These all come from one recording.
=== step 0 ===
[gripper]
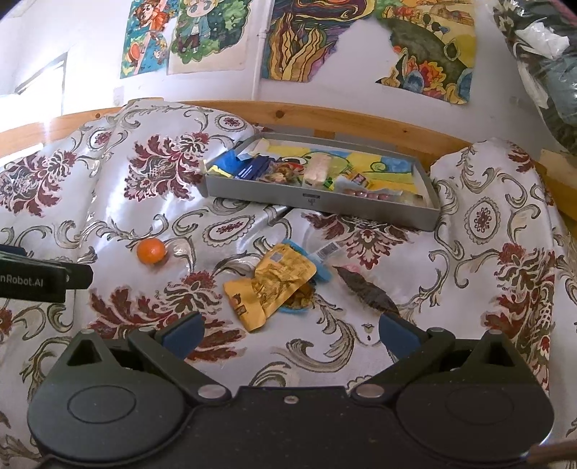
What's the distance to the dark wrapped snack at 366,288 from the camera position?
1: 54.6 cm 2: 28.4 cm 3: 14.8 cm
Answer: 2
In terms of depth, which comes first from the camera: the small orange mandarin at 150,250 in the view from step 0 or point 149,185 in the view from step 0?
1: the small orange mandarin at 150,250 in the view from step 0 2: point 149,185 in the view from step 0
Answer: 1
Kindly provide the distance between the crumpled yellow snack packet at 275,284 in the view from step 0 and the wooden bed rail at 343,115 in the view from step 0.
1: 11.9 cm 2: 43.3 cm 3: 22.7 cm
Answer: 2
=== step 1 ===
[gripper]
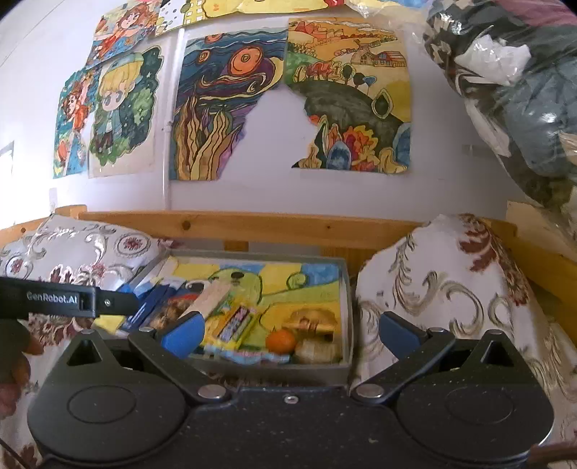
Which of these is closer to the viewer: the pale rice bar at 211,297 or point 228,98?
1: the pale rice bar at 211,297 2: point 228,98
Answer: 1
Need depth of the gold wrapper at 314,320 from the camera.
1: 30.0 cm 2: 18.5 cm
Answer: 1
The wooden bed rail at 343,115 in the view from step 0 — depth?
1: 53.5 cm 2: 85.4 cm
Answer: 1
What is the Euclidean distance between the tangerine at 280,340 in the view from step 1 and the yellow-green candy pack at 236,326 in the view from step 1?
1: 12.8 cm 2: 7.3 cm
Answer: 2
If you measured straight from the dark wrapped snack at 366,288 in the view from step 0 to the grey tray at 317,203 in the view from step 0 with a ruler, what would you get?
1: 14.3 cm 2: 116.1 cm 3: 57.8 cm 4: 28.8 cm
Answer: 1
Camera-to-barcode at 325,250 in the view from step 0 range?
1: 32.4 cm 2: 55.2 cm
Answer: 1
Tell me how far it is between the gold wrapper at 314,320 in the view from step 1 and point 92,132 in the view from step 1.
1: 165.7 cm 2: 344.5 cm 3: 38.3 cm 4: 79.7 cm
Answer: 4
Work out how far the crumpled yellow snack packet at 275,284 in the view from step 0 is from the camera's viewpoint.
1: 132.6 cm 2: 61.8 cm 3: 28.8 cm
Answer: 3
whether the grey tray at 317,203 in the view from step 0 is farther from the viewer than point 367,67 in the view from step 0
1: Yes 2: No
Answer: 2
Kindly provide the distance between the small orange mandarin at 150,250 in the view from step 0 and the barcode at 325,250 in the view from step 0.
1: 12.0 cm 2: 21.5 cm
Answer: 2
